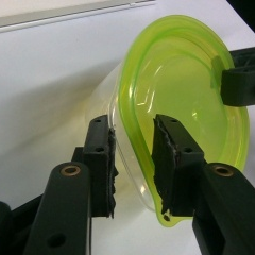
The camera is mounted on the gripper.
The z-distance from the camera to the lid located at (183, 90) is 0.135 meters.
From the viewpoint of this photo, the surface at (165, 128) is 0.091 meters away.
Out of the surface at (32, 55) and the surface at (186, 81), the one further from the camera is the surface at (32, 55).
